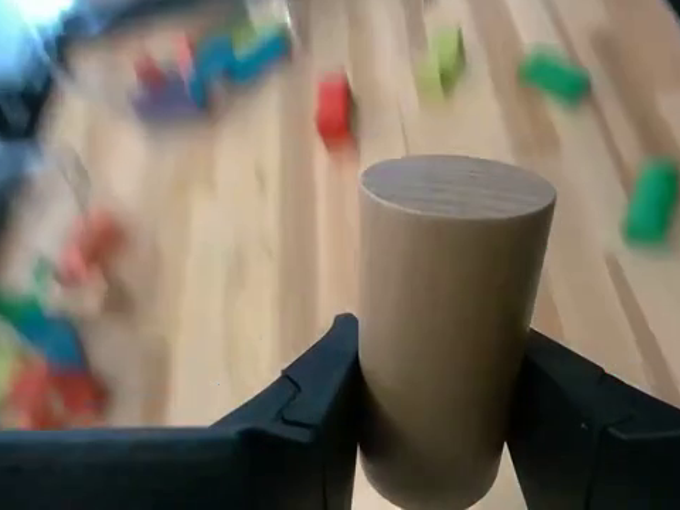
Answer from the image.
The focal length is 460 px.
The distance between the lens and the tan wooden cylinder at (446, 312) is 70 millimetres.
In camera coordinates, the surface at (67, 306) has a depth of 413 millimetres.
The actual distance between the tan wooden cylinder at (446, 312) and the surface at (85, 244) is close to 453 millimetres.
